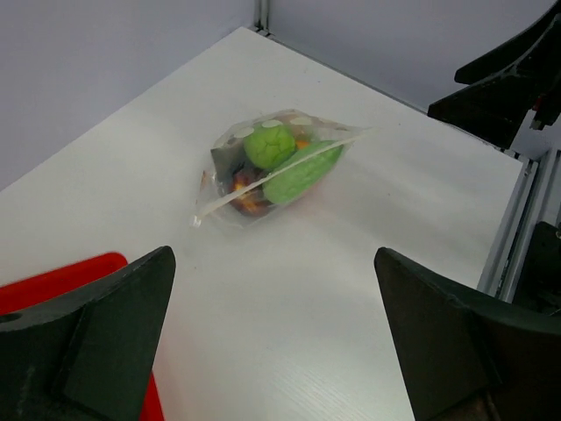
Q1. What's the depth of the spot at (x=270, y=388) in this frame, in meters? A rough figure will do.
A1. The spot at (x=270, y=388) has a depth from the camera of 0.42 m.

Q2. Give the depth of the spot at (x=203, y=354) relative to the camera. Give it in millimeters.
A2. In camera coordinates, the spot at (x=203, y=354) has a depth of 438 mm.

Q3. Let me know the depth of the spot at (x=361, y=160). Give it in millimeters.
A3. The camera sees the spot at (x=361, y=160) at a depth of 635 mm.

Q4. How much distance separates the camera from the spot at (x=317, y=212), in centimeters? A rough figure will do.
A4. Seen from the camera, the spot at (x=317, y=212) lies at a depth of 57 cm.

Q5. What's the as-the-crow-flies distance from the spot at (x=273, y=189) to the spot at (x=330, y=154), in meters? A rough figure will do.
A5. The Euclidean distance from the spot at (x=273, y=189) to the spot at (x=330, y=154) measures 0.09 m.

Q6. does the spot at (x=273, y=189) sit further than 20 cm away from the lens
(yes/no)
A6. Yes.

